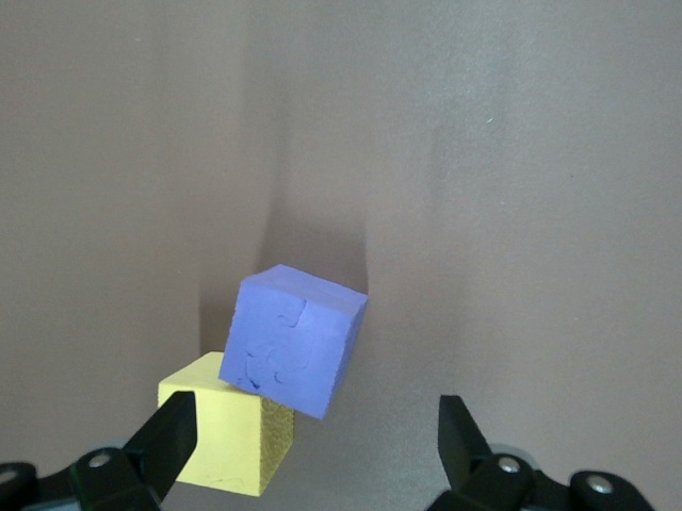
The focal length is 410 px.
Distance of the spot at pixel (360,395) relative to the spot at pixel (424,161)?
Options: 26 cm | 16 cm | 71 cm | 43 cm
16 cm
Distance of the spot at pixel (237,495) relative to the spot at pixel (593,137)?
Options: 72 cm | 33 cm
33 cm
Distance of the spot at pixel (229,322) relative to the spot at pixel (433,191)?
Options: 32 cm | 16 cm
16 cm
